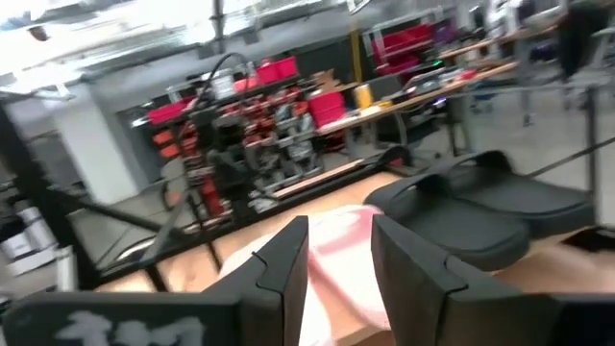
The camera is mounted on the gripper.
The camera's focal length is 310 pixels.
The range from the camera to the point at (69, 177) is 4733mm.
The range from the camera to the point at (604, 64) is 3250mm.
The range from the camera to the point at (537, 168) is 2426mm.
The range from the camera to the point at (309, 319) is 316mm.
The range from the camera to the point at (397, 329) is 82mm.
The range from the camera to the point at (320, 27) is 4928mm.
